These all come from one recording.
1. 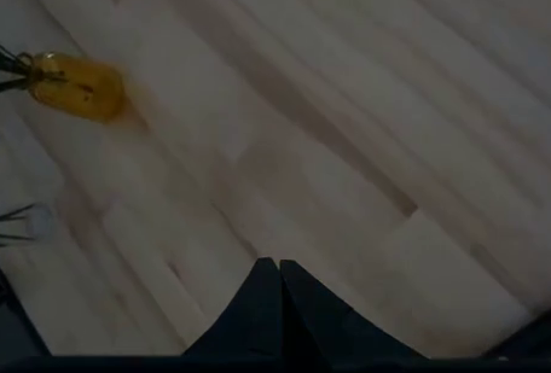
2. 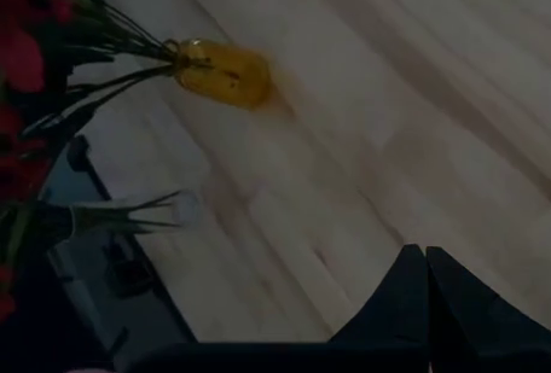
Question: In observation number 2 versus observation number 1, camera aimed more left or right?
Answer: Left.

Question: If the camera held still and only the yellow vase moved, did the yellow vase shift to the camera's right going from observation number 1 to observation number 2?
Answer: Yes.

